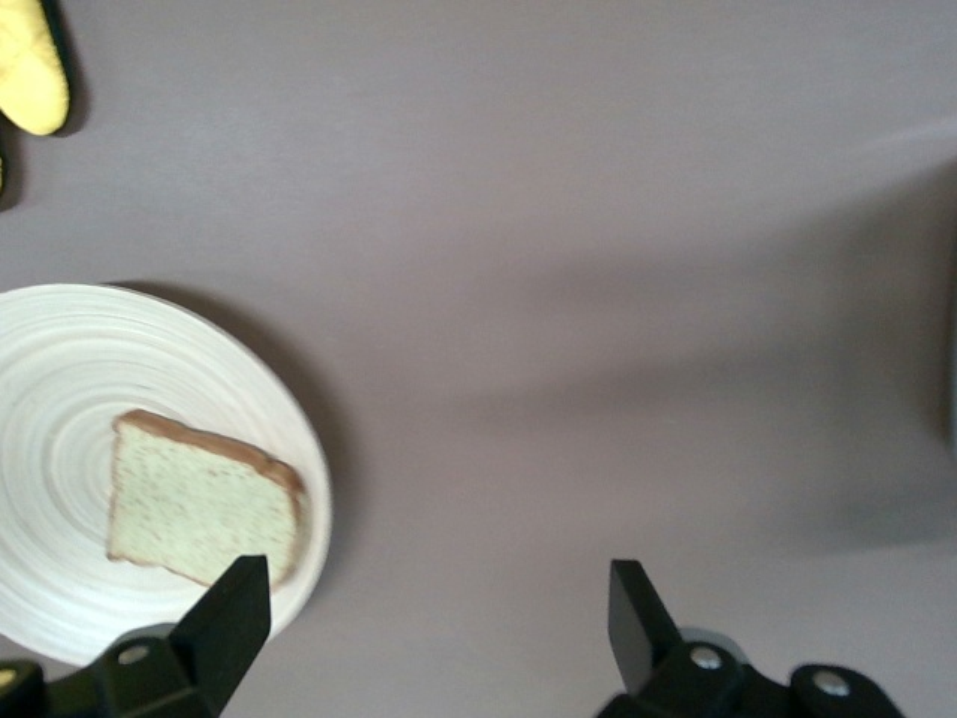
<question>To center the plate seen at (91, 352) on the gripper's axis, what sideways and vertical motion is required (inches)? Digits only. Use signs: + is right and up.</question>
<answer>-9.9, 1.6</answer>
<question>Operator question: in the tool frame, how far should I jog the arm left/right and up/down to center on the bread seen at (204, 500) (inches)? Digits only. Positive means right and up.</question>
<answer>-7.2, -2.6</answer>
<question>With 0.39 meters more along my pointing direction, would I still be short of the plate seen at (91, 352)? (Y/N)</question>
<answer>N</answer>
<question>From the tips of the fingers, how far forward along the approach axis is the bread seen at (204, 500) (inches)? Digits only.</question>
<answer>9.4</answer>
